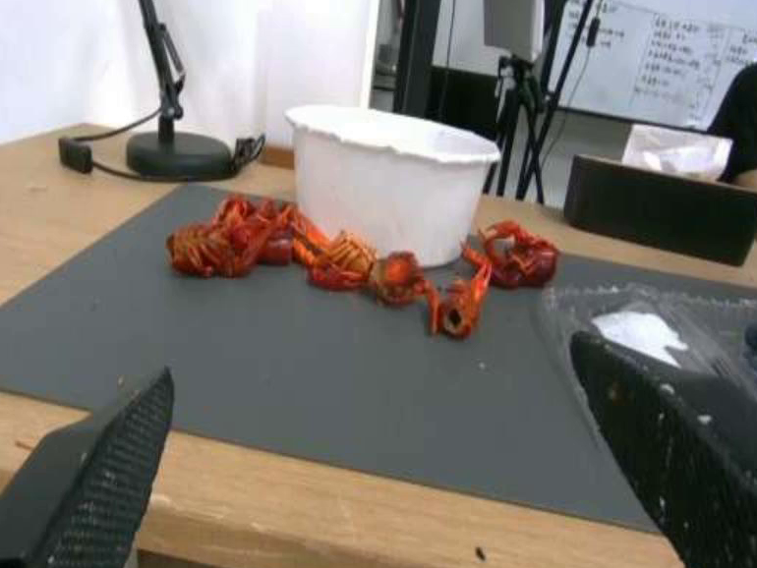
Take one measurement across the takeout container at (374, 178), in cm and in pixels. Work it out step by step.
True size ~ 18.3 cm
Edges: (294, 155), (476, 207)
Size in pixels = sqrt((476 - 294)**2 + (207 - 155)**2) = 189 px
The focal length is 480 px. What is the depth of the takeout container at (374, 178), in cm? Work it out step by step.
Distance = focal length * true size / size in pixels = 480 * 18.3 / 189 = 46.5 cm
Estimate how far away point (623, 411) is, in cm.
10.0
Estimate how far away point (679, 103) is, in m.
2.308
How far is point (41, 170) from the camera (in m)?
0.585
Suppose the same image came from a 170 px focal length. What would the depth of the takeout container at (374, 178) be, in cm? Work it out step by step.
Distance = focal length * true size / size in pixels = 170 * 18.3 / 189 = 16.5 cm
